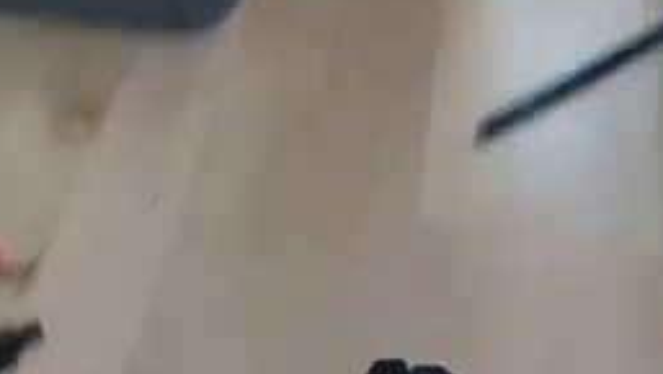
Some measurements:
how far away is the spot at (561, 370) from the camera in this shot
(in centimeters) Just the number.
27.6

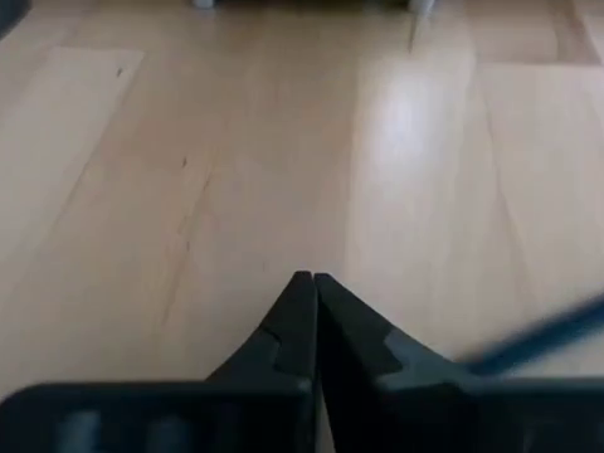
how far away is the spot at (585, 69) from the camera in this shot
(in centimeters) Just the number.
18.3

